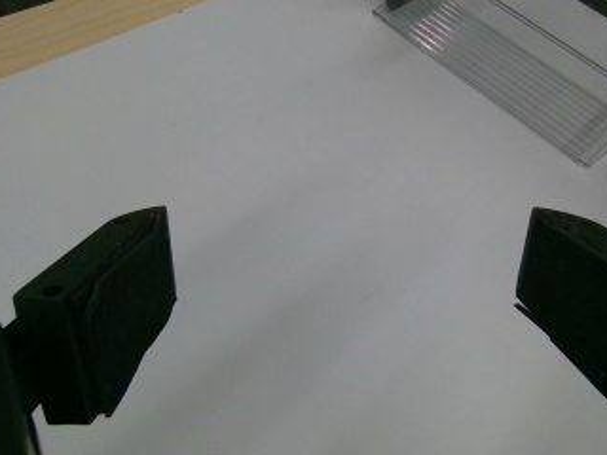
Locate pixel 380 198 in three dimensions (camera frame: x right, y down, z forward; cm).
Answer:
(5.6, -2.2, 30.0)

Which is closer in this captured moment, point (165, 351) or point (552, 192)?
point (165, 351)

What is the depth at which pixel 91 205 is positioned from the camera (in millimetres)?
271

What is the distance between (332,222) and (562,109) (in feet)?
0.848

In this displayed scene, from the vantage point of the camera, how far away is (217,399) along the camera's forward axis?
22.3 centimetres

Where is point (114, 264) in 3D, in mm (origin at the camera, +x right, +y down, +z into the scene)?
(-33, 6, 73)

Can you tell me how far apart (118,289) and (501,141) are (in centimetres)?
34.8

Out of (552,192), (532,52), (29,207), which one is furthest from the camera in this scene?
(532,52)

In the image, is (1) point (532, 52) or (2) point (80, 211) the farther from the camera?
(1) point (532, 52)

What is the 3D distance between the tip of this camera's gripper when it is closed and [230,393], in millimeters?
154

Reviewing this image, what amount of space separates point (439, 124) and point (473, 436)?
0.238 m

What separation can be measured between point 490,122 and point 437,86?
0.188 feet

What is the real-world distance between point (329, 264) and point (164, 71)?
8.27 inches

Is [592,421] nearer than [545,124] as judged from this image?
Yes

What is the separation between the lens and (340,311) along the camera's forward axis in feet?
0.835

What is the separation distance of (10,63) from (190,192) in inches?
8.16

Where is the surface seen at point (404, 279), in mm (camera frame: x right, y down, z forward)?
(67, 35, 271)

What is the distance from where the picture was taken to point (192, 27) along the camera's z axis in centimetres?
36.6

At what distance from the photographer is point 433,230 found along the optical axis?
0.292 m

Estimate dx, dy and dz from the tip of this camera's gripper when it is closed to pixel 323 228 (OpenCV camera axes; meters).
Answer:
(-0.001, -0.001, 0.171)

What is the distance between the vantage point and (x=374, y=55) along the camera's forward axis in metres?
0.377

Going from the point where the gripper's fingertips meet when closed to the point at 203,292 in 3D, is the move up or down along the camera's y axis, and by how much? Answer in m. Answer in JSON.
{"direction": "down", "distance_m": 0.037}

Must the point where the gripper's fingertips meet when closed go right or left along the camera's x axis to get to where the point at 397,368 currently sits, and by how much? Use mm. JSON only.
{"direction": "right", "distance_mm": 41}

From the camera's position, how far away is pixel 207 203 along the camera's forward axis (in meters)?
0.282

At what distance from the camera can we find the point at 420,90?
0.361 m

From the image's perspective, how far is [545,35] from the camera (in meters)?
0.303

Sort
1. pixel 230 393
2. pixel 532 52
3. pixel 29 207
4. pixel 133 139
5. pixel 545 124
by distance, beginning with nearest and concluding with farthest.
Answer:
pixel 230 393 < pixel 29 207 < pixel 133 139 < pixel 545 124 < pixel 532 52
